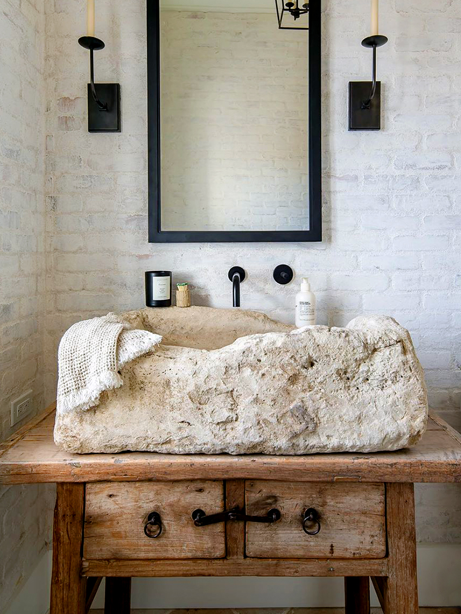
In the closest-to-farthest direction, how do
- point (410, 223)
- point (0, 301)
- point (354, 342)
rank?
point (354, 342) < point (0, 301) < point (410, 223)

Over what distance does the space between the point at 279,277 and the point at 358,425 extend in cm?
70

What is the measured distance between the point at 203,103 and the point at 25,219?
0.68 m

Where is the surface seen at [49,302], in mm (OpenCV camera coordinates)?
(-616, -14, 1650)

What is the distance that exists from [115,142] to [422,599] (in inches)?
75.2

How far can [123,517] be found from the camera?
3.54 ft

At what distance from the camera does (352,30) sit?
5.25ft

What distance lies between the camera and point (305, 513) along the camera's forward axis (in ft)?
3.54

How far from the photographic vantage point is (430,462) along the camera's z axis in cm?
104

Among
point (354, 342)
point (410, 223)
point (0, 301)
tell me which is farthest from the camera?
point (410, 223)

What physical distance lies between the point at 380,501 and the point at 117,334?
701 millimetres

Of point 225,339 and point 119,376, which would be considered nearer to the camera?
point 119,376

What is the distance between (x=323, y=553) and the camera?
3.54ft

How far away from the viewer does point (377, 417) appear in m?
1.04

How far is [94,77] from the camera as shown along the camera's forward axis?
160 cm

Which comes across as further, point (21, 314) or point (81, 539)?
point (21, 314)

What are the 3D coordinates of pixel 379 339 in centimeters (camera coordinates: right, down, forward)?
(33, 7, 107)

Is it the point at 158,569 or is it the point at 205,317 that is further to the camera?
the point at 205,317

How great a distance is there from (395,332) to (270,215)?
2.28 ft

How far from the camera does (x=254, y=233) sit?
161cm

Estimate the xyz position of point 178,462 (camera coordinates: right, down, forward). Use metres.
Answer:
(-0.11, 0.34, 1.04)

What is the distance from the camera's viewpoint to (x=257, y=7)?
158 centimetres

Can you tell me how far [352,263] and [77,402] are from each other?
1.02m
